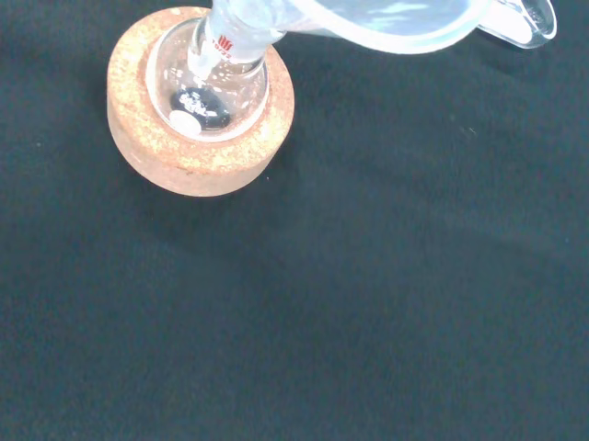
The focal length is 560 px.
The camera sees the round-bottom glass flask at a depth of 22 centimeters.
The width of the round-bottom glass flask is 5 centimeters.
